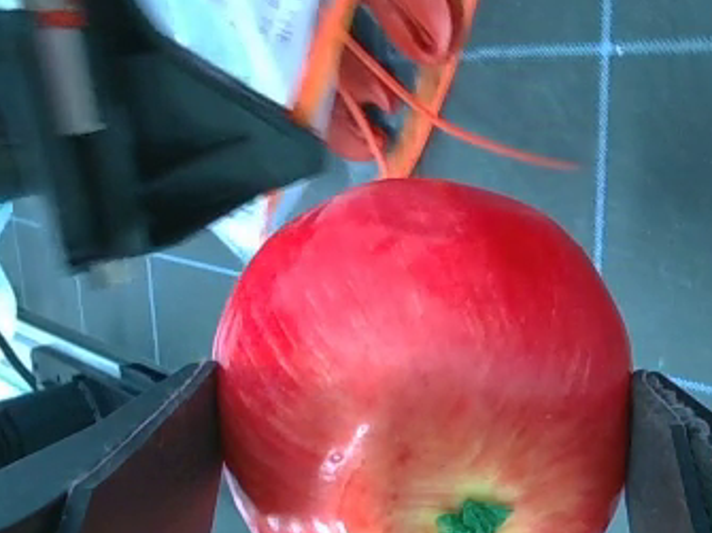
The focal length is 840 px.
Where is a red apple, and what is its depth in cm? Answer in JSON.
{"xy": [417, 387], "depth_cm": 12.0}
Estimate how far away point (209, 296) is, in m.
0.468
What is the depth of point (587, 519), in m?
0.132
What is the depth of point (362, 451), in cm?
12.1
